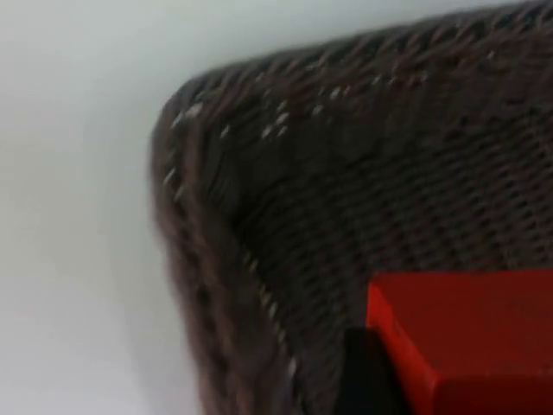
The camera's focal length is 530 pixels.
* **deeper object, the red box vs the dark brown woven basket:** the dark brown woven basket
